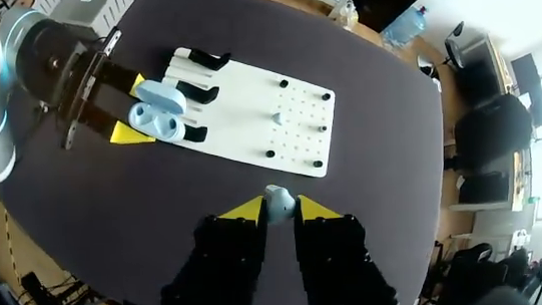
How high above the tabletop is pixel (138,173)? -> approx. 0.000 m
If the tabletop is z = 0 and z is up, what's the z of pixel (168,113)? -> approx. 0.155 m
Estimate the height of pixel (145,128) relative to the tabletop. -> approx. 0.153 m
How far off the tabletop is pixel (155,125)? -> approx. 0.155 m
